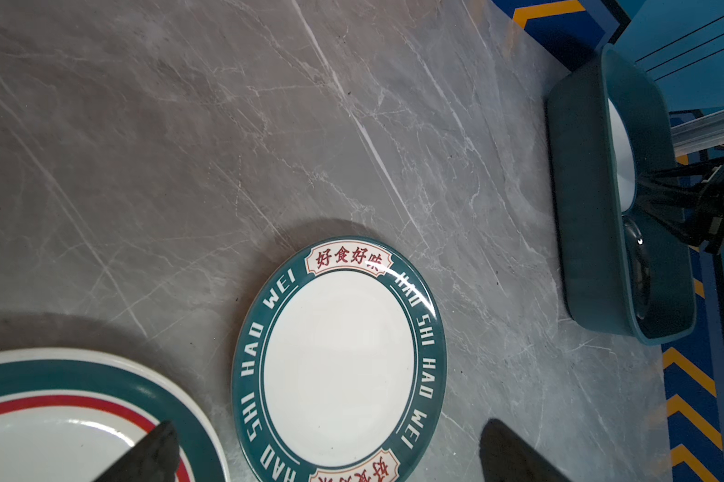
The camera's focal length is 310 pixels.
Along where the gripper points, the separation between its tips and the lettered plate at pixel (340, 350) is 4.8 in.
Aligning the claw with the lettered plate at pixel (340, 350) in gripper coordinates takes 0.2 in to the right and 3.0 in down.
